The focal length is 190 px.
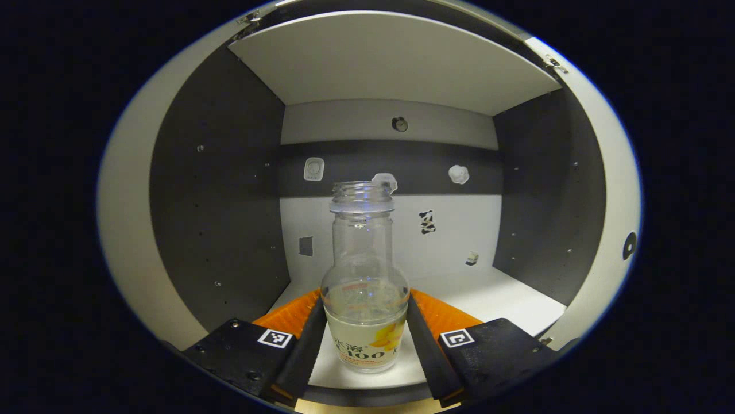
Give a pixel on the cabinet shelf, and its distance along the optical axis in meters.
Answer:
(488, 296), 0.250 meters

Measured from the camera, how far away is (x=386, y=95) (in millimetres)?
296

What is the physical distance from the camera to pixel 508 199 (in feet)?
1.033

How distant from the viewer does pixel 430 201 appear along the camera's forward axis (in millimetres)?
328

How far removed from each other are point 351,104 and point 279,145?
168 mm

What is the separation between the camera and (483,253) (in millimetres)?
349

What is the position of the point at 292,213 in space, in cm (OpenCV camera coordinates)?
(-13.8, 0.8, 32.2)

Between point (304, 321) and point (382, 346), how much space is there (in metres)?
0.066

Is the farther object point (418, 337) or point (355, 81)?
point (355, 81)

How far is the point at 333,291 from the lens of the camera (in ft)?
0.347

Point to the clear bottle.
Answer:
[364,276]

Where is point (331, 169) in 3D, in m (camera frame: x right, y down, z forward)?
(-0.063, -0.082, 0.316)

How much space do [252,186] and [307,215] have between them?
123 mm

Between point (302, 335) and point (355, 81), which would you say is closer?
point (302, 335)

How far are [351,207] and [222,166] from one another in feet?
0.557

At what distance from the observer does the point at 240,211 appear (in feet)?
0.638

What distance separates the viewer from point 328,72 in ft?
0.679

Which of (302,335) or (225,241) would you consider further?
(225,241)

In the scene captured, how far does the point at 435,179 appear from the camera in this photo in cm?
32.4
